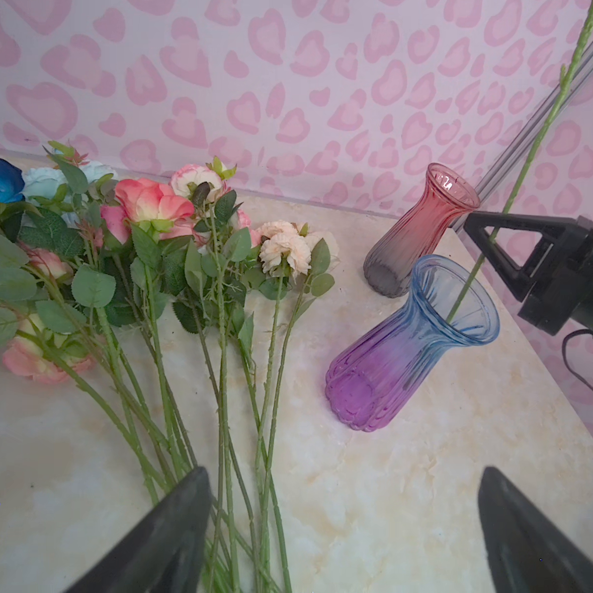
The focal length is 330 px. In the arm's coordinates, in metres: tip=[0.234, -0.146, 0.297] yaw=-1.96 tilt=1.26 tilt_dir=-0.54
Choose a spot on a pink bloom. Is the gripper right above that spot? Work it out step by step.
Pink bloom: pixel (148, 198)
Where the gripper would land: (191, 589)
Error right in the image ≈ -0.158 m
Error up in the image ≈ 0.333 m
Image right, in the arm's axes = (cos(yaw), sin(yaw)) = (cos(-1.96), sin(-1.96)) = (-0.379, -0.925)
Image up, in the arm's axes = (-sin(yaw), cos(yaw)) = (0.925, -0.379)
Move = error right × image right + error up × image up = -0.158 × (-0.379, -0.925) + 0.333 × (0.925, -0.379) = (0.368, 0.020) m
Goal = tip + move = (0.234, -0.146) + (0.368, 0.020) = (0.602, -0.126) m
Distance to move = √(0.368² + 0.020²) = 0.369 m
Lined up (within 0.02 m)? 0.369 ≥ 0.02, so no
